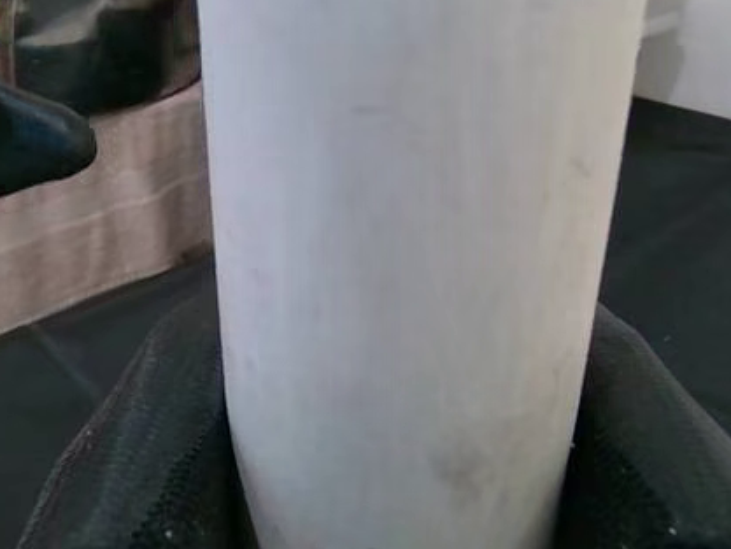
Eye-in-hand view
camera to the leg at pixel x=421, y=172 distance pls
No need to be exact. The leg at pixel x=421, y=172 appears at a camera distance of 5 centimetres.
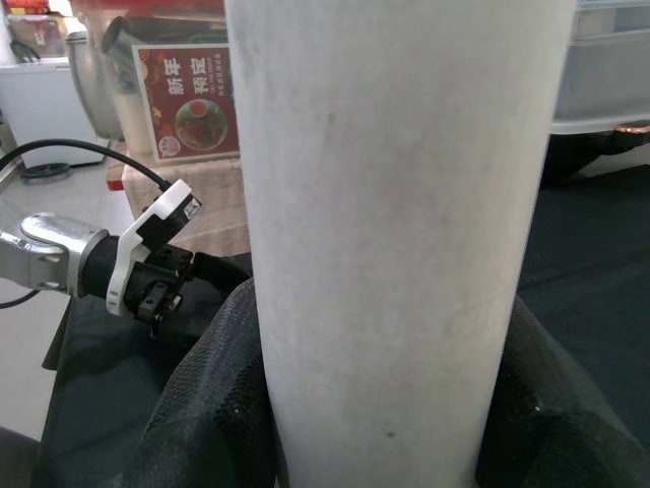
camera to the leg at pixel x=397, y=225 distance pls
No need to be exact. The leg at pixel x=397, y=225 appears at a camera distance of 5 centimetres.
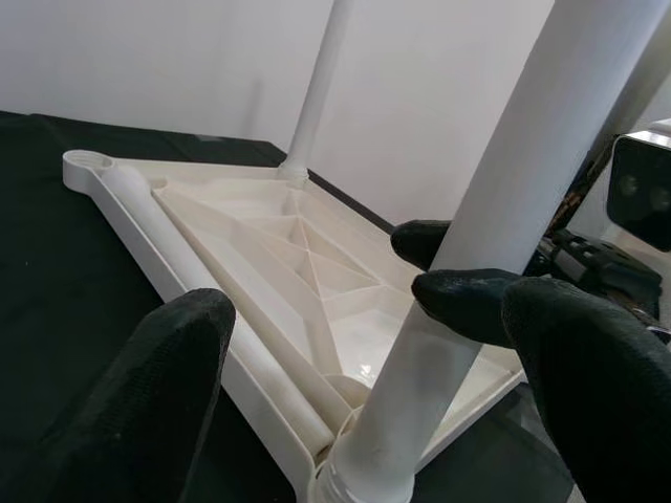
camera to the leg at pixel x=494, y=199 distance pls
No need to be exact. The leg at pixel x=494, y=199 appears at a camera distance of 18 centimetres.
